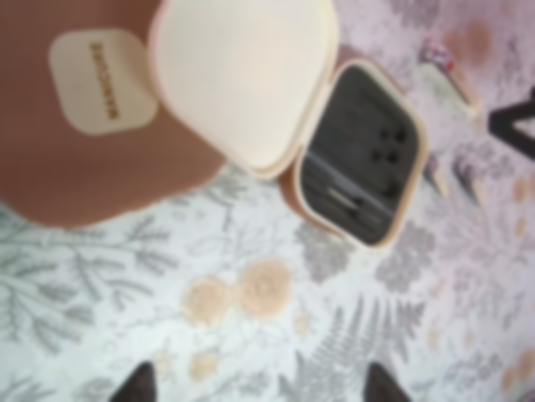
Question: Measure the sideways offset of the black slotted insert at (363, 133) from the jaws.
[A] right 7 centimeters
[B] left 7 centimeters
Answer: A

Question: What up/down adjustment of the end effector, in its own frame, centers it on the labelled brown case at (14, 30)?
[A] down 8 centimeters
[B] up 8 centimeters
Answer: B

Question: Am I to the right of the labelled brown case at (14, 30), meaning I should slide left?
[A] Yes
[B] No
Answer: A

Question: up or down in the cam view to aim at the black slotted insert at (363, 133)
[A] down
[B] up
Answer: B

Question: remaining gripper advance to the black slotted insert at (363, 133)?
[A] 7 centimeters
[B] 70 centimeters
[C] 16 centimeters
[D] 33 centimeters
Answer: C

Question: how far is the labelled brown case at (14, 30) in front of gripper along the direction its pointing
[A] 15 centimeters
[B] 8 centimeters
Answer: B

